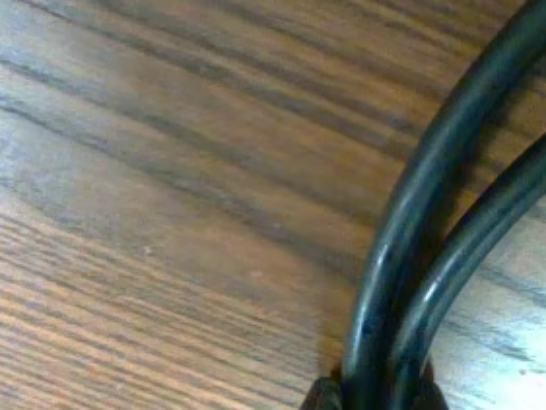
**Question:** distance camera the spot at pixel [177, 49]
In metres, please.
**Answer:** 0.081 m

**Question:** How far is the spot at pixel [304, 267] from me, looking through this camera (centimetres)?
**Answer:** 9.0 cm

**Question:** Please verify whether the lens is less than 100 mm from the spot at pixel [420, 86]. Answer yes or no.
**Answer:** yes

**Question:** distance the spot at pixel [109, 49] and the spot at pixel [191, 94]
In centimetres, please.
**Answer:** 1.1 cm

